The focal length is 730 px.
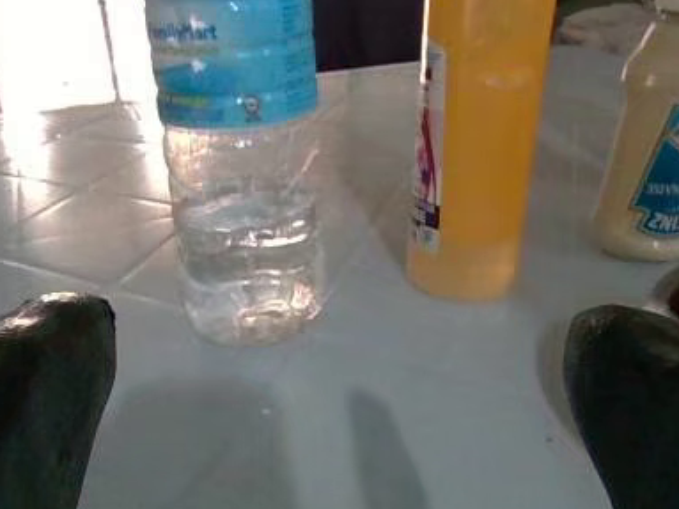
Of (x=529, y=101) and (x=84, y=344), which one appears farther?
(x=529, y=101)

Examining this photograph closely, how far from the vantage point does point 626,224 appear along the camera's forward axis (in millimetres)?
360

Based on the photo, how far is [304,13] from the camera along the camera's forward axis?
0.826ft

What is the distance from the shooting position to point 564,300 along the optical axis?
331 millimetres

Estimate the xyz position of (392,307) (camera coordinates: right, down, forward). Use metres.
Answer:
(0.024, 0.024, 0.326)

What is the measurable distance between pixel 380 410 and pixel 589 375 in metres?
0.170

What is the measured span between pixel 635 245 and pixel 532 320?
0.082m

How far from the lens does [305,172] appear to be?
0.278 m

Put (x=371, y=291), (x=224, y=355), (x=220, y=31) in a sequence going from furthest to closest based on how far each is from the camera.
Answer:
(x=371, y=291)
(x=224, y=355)
(x=220, y=31)

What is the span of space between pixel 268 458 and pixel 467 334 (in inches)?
4.35

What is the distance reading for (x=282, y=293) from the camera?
29.1cm

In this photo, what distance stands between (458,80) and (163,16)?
118mm

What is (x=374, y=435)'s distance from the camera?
24.6 centimetres

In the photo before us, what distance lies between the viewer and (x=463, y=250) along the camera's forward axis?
31.9cm

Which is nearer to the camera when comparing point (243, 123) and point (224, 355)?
point (243, 123)

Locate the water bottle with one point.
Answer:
(234,133)

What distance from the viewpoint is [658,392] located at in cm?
7.9

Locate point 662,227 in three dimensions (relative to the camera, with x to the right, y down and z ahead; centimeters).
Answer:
(15.5, -1.3, 35.6)
